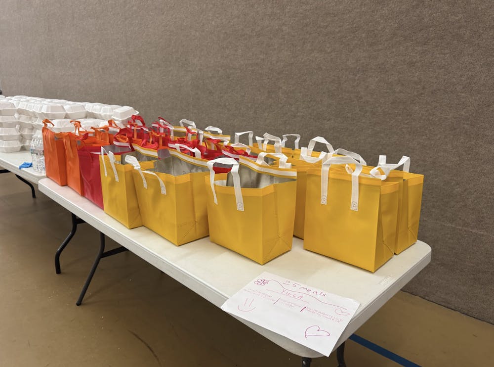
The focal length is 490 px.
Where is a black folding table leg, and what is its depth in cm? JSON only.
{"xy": [97, 262], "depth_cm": 237.3}
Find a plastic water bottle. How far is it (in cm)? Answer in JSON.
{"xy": [37, 153], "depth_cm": 260.7}
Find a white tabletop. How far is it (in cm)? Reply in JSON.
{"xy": [240, 270], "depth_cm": 154.5}
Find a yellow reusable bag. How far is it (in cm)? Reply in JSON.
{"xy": [350, 214], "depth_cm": 152.2}
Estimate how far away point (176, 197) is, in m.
1.65
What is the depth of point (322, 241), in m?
1.62
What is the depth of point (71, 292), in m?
2.57
